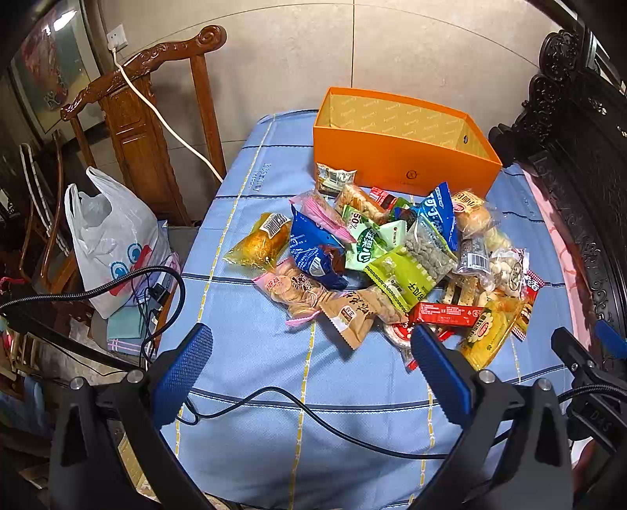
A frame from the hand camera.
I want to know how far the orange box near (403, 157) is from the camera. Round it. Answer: 0.34 m
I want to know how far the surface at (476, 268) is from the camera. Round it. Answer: 0.24 m
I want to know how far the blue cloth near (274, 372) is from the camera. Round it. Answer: 0.27 m
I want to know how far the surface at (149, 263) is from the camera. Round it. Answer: 0.56 m
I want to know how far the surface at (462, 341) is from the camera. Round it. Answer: 0.27 m
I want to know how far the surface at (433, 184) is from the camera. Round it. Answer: 0.37 m
